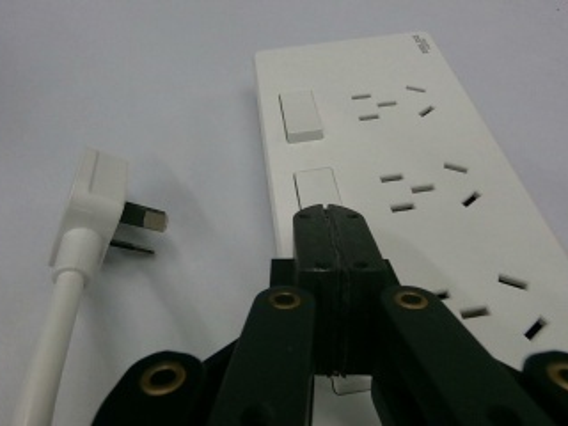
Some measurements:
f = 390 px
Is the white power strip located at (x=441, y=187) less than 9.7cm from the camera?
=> Nope
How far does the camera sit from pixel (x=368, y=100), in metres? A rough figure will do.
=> 0.16m
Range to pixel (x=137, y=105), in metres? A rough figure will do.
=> 0.20m
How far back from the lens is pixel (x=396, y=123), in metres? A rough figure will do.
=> 0.15m
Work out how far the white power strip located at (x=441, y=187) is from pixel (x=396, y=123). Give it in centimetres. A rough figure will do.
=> 3cm
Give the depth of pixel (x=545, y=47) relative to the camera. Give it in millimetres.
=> 208mm
